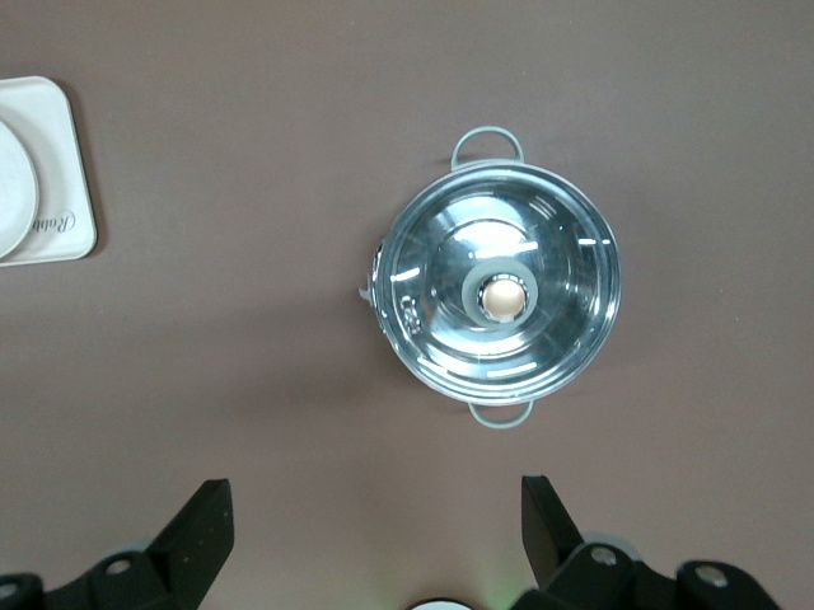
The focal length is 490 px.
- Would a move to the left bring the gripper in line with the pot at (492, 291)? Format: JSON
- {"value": false}
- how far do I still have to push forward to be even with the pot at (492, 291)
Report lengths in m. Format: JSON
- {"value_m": 0.267}
